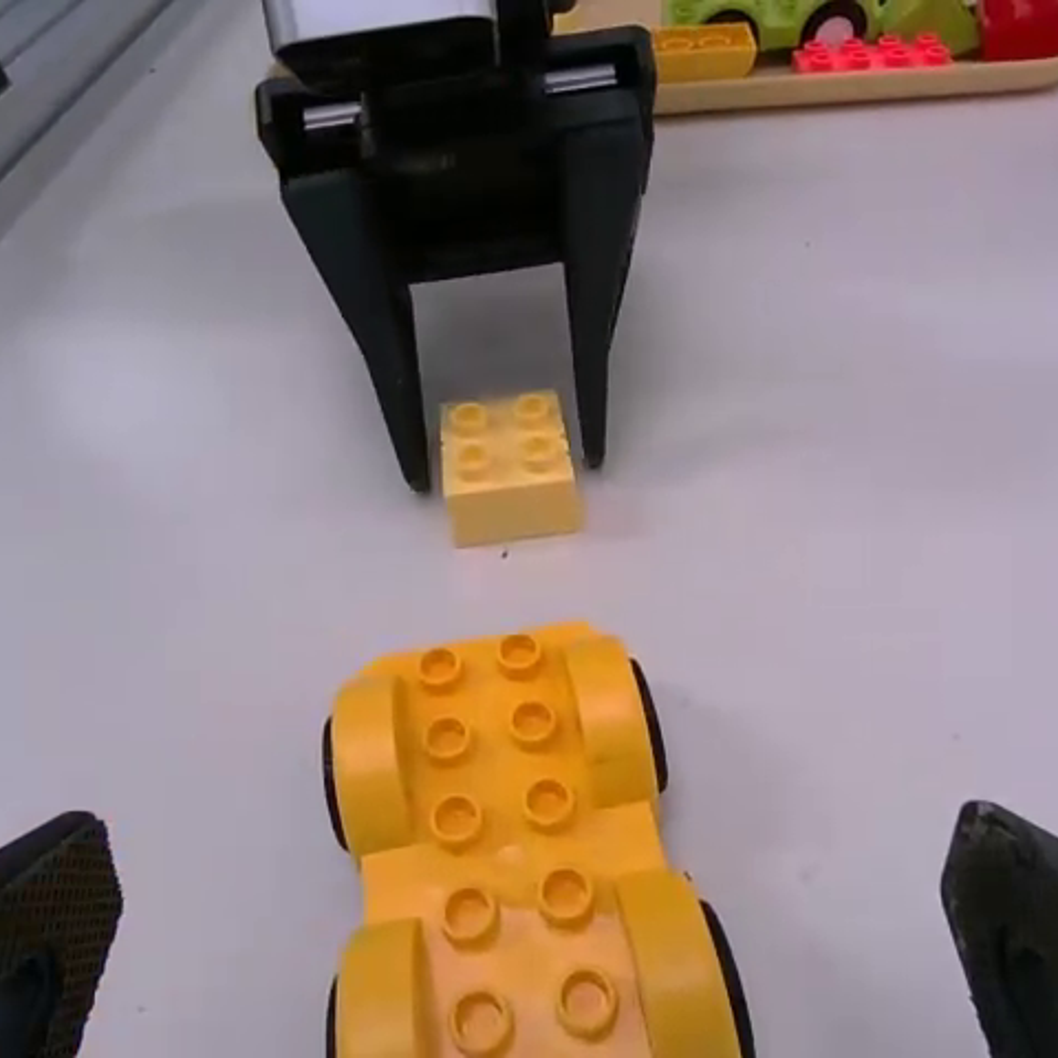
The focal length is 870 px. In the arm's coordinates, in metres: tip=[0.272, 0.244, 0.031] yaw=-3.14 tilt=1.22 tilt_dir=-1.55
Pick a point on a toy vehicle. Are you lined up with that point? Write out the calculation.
Toy vehicle: pixel (497, 765)
Going straight down, the gripper lands at: (552, 992)
Error right in the picture ≈ -0.009 m
Error up in the picture ≈ 0.038 m
Picture right, in the arm's axes = (cos(yaw), sin(yaw)) = (cos(-3.14), sin(-3.14)) = (-1.000, -0.002)
Picture up, in the arm's axes = (-sin(yaw), cos(yaw)) = (0.002, -1.000)
Move = error right × picture right + error up × picture up = -0.009 × (-1.000, -0.002) + 0.038 × (0.002, -1.000) = (0.009, -0.038) m
Goal = tip + move = (0.272, 0.244) + (0.009, -0.038) = (0.281, 0.206) m
Length of the move = √(0.009² + (-0.038)²) = 0.039 m
Lined up (within 0.02 m)? 0.039 ≥ 0.02, so no
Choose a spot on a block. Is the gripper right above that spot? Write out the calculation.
Block: pixel (505, 461)
Going straight down, the gripper lands at: (552, 992)
Error right in the picture ≈ -0.009 m
Error up in the picture ≈ 0.121 m
Picture right, in the arm's axes = (cos(yaw), sin(yaw)) = (cos(-3.14), sin(-3.14)) = (-1.000, -0.002)
Picture up, in the arm's axes = (-sin(yaw), cos(yaw)) = (0.002, -1.000)
Move = error right × picture right + error up × picture up = -0.009 × (-1.000, -0.002) + 0.121 × (0.002, -1.000) = (0.009, -0.121) m
Goal = tip + move = (0.272, 0.244) + (0.009, -0.121) = (0.281, 0.123) m
Length of the move = √(0.009² + (-0.121)²) = 0.121 m
Lined up (within 0.02 m)? 0.121 ≥ 0.02, so no
